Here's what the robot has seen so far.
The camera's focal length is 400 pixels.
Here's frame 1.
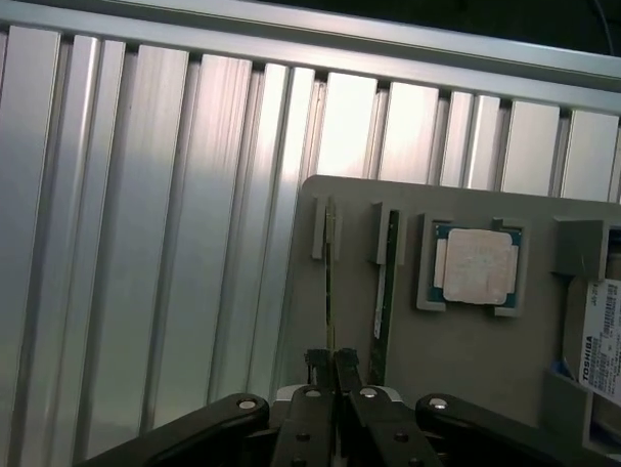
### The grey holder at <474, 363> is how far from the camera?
~24.9 cm.

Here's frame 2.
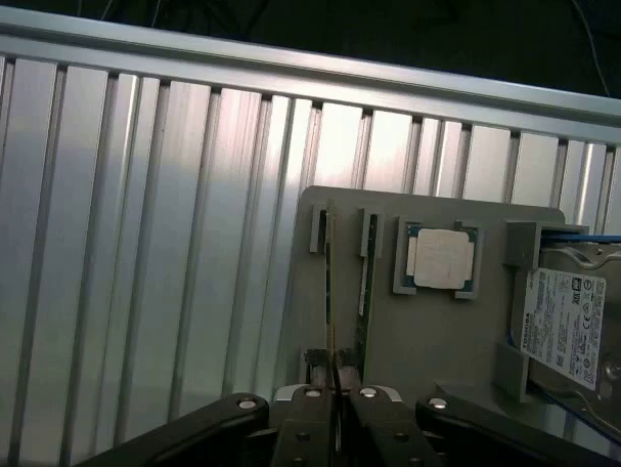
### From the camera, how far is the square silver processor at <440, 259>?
~29.7 cm.

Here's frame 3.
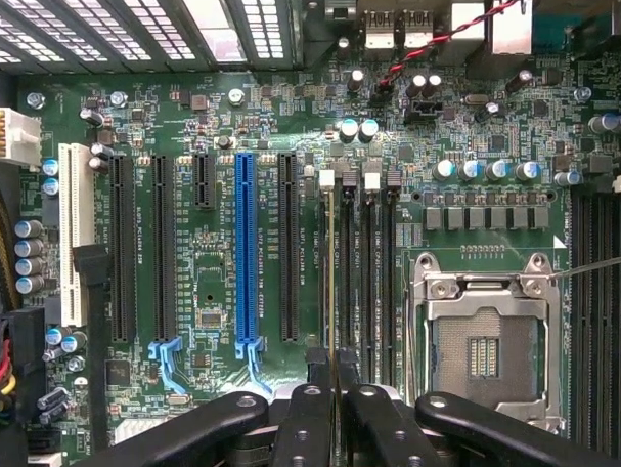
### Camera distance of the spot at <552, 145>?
~19.9 cm.

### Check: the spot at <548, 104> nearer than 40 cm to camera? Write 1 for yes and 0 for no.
1

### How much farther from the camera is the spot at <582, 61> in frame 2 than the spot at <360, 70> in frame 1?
92.7 cm.

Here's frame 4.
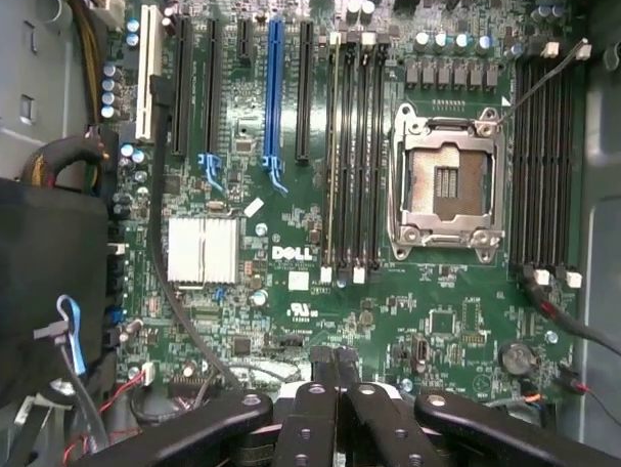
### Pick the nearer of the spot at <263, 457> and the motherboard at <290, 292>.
The spot at <263, 457>.

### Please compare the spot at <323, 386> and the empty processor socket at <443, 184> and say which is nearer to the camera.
The spot at <323, 386>.

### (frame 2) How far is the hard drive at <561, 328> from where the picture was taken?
~24.7 cm.

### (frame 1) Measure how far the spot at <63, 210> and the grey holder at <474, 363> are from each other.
~27.3 cm.

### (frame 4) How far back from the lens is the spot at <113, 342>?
~26.0 cm.

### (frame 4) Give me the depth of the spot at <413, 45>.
~26.7 cm.

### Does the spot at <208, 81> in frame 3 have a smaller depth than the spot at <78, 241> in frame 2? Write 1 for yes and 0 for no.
1

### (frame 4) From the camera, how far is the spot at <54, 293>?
~19.6 cm.

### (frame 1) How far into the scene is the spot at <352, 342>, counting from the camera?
~24.6 cm.

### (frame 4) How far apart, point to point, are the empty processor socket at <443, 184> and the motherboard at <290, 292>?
~12.4 cm.

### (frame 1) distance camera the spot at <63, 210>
~24.9 cm.

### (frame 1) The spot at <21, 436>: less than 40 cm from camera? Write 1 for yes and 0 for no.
1

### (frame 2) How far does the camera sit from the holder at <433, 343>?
~30.9 cm.

